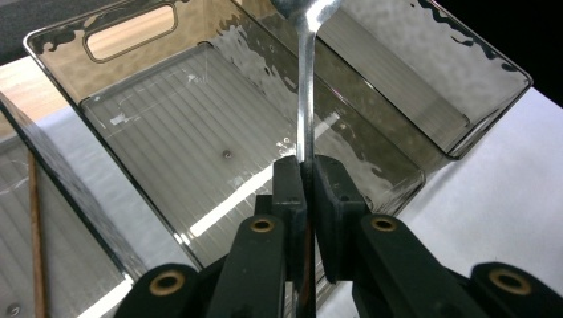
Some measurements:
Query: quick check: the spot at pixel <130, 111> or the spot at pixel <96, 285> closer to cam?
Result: the spot at pixel <96, 285>
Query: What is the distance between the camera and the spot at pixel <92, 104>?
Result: approx. 26.8 cm
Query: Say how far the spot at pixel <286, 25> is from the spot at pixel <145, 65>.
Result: approx. 14.7 cm
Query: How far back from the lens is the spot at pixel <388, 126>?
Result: approx. 23.5 cm
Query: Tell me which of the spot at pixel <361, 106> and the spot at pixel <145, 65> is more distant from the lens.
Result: the spot at pixel <145, 65>
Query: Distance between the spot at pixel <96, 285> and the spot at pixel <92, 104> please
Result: approx. 16.2 cm
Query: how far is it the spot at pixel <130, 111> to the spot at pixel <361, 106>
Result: approx. 21.4 cm
